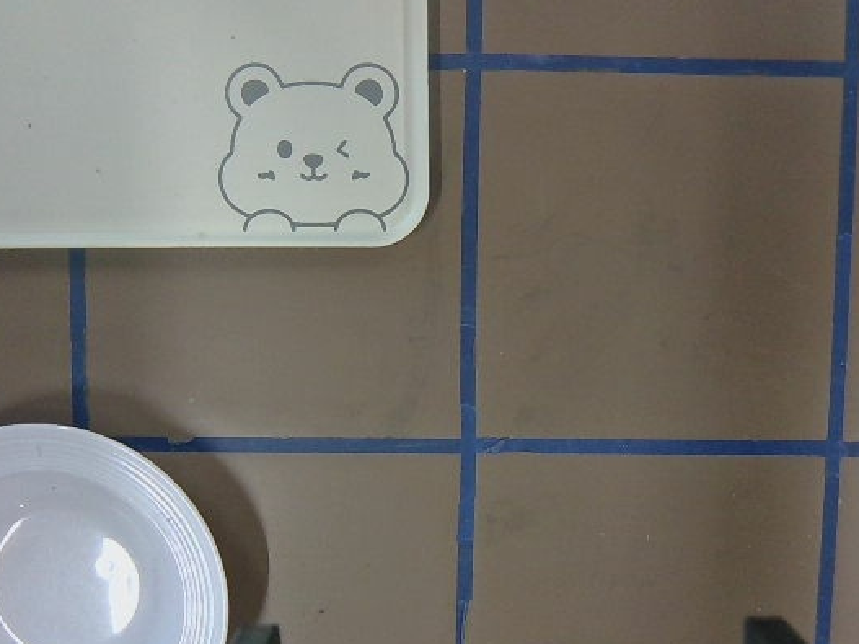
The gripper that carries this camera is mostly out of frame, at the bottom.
How far does the plate near x=77, y=589 sit to either side of the jaws? No need to be exact.
Answer:
left: 251 mm
How far is it, along the gripper's heading, from the fingertips to the tray near x=116, y=108? No need to be exact.
Answer:
321 mm
What's the planar correction from the current tool axis to the tray near x=116, y=108? No need to be exact.
Answer:
left: 217 mm; up: 180 mm
Approach-axis distance from fingertips to the plate near x=77, y=589, please. No need to be exact.
Answer:
308 mm
